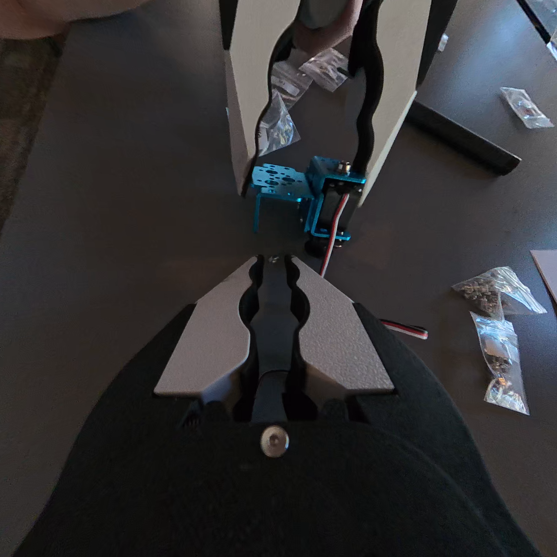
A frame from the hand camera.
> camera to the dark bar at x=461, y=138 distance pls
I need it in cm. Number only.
21.9
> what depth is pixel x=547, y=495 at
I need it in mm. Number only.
138
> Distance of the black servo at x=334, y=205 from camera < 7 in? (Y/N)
Y
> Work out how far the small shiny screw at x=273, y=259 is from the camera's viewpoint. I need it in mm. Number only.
162
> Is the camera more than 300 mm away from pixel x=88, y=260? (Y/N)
N
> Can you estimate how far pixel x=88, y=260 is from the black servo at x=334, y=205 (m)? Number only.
0.151
